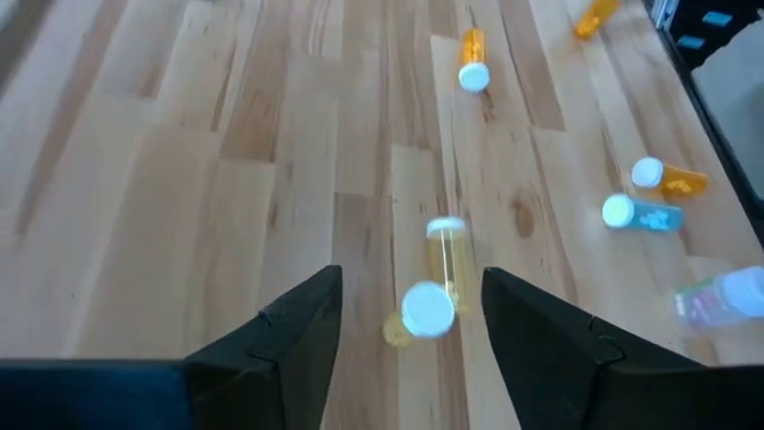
Query: If the two objects were slid sideways until they lined up along the camera's line of sight, which would block the other from view, the yellow bottle at <473, 71> or the white cap at <427, 311>?
A: the yellow bottle B: the white cap
Result: B
Query: Which of the white cap at <427, 311> or the yellow bottle at <473, 71> could a straight wire from the camera reach only using the longer length?
A: the yellow bottle B: the white cap
Result: A
